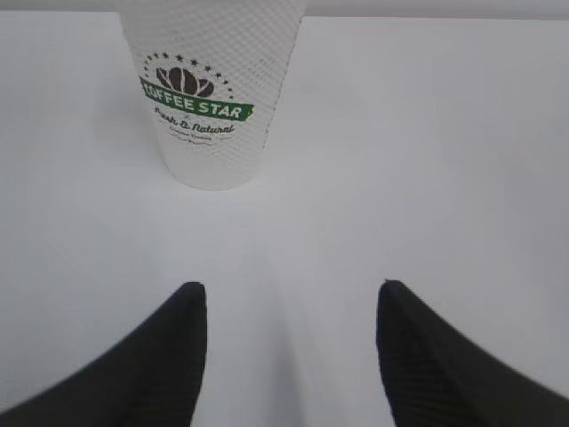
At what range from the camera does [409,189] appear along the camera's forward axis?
0.272 m

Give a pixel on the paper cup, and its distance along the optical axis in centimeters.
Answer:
(211, 89), 19.1 centimeters

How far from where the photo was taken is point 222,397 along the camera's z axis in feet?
0.567

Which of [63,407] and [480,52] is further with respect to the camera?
[480,52]

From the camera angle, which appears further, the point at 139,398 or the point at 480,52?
the point at 480,52

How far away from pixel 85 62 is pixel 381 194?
231 mm

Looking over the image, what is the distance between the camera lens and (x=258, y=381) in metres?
0.179

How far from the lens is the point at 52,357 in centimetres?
17.5

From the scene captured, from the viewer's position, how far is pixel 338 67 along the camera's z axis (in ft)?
1.193

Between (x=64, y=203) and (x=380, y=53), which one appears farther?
(x=380, y=53)

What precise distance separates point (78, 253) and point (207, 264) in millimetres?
61

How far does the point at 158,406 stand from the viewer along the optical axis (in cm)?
8.1

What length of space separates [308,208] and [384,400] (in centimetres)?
10.7

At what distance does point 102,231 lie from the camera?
0.221 meters

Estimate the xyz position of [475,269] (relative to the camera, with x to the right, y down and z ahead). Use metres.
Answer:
(0.102, 0.038, 0.235)

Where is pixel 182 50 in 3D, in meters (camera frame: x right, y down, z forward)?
(-0.041, -0.060, 0.176)

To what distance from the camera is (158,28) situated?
171mm

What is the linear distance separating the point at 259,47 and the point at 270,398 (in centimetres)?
14.2
